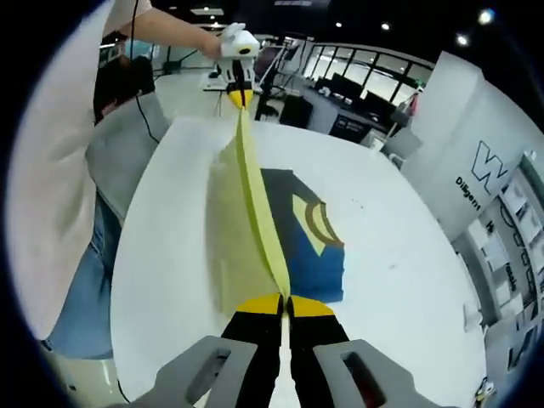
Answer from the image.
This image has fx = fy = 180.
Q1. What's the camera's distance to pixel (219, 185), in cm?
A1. 38.9 cm.

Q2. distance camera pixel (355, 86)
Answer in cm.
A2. 220.1 cm.

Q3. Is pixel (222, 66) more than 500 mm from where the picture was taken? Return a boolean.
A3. False

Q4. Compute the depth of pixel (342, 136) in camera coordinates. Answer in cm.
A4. 221.0 cm.

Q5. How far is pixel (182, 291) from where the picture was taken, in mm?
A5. 228 mm.

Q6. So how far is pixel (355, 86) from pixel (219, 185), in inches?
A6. 118.2 in.

